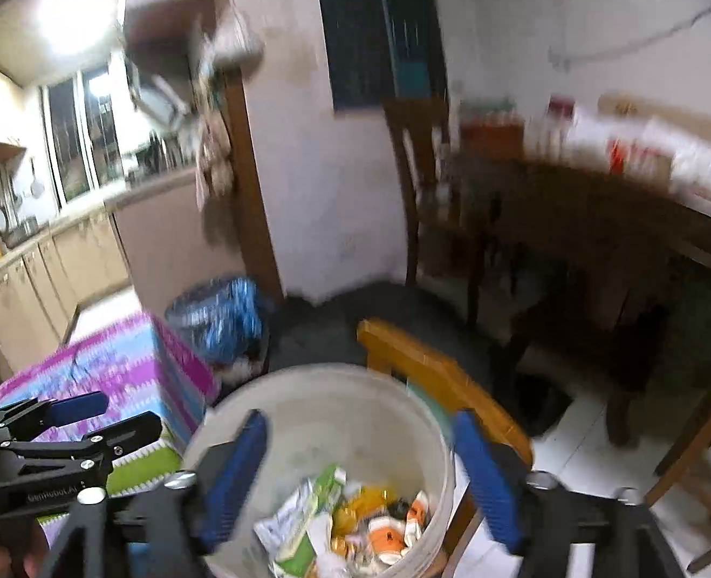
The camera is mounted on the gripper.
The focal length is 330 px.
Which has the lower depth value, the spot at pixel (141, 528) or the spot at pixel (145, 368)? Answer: The spot at pixel (141, 528).
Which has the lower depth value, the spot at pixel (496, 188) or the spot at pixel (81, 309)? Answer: The spot at pixel (496, 188).
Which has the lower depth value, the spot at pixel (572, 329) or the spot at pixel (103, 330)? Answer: The spot at pixel (103, 330).
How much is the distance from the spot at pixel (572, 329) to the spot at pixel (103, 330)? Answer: 1.296 meters.
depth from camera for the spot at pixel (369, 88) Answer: 1.295 meters.
